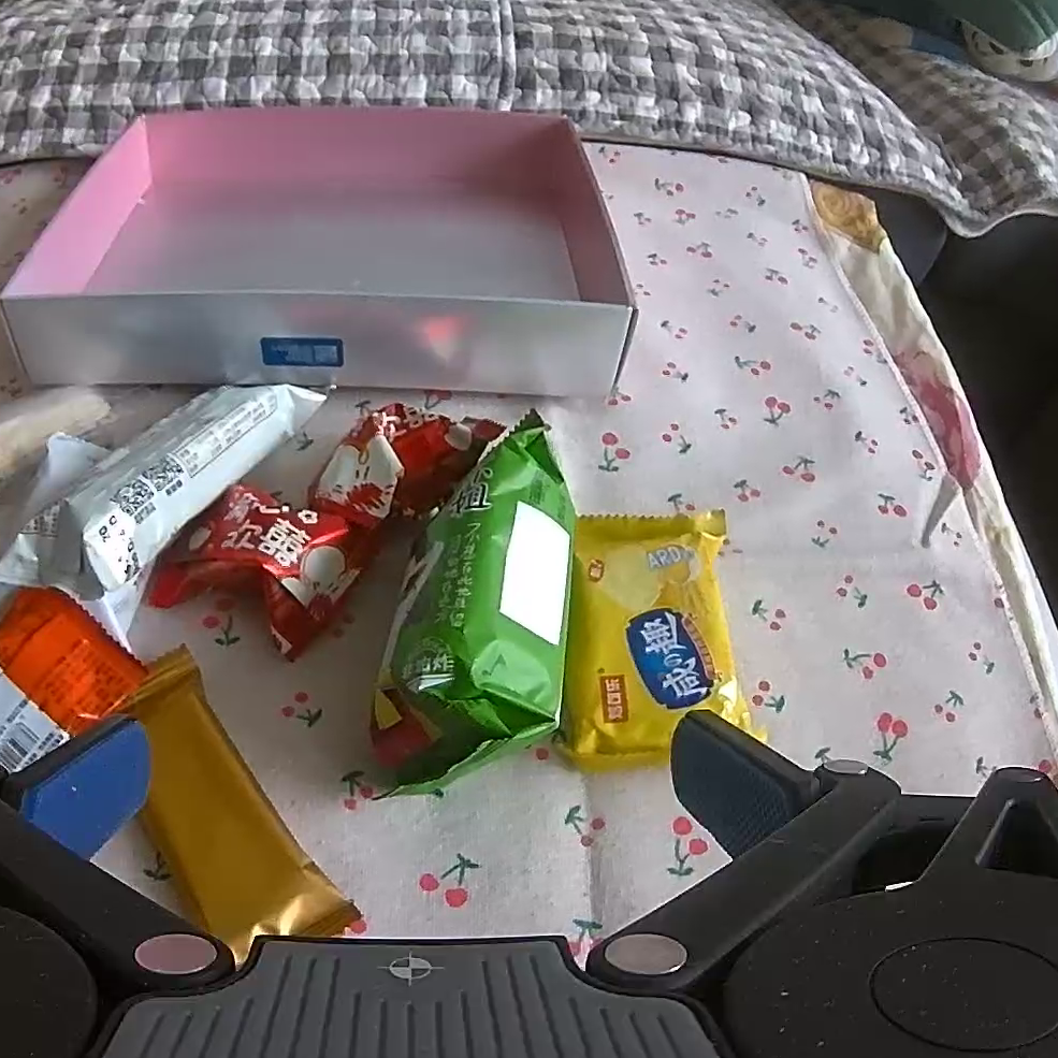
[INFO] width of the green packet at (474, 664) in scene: 4.6 centimetres
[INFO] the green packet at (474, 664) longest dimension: 9.2 centimetres
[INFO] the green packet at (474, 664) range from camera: 19.4 centimetres
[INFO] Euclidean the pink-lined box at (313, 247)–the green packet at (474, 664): 26.7 centimetres
